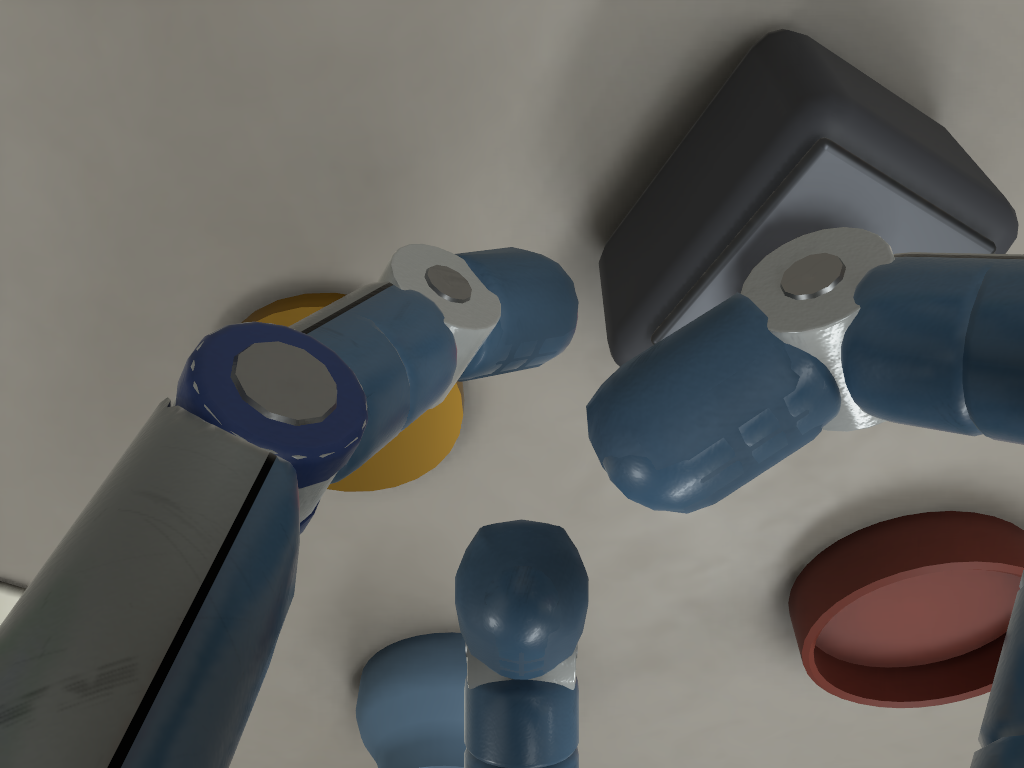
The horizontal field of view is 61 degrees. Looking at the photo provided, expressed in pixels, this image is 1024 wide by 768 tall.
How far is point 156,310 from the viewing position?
296 mm

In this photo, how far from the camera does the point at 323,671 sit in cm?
44.3

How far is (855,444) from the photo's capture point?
333 millimetres

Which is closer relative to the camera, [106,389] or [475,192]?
[475,192]

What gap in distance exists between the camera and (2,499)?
361 mm

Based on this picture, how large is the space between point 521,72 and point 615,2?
0.031 metres

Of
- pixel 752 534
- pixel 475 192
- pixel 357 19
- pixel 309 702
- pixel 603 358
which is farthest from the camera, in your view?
pixel 309 702

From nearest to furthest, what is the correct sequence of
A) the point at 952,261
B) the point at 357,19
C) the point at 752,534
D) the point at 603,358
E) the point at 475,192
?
the point at 952,261, the point at 357,19, the point at 475,192, the point at 603,358, the point at 752,534

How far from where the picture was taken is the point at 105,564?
6.3 cm

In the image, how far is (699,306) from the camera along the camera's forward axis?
214 mm

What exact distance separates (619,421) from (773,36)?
0.559ft

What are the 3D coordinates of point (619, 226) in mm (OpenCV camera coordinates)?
(33, -48, 263)

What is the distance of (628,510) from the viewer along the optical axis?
35.9 cm

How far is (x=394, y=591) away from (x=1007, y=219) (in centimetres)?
29.1

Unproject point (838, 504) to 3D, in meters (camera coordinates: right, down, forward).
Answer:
(0.134, 0.050, 0.355)

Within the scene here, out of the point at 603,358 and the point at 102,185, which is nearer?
the point at 102,185

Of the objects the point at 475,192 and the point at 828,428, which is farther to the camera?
the point at 475,192

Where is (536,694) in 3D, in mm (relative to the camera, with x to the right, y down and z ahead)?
(4, 46, 127)

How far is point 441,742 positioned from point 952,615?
23.9 cm

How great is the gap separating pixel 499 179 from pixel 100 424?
0.611 ft

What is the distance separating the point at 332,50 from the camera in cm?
23.8

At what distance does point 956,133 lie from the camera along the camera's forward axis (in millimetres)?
251
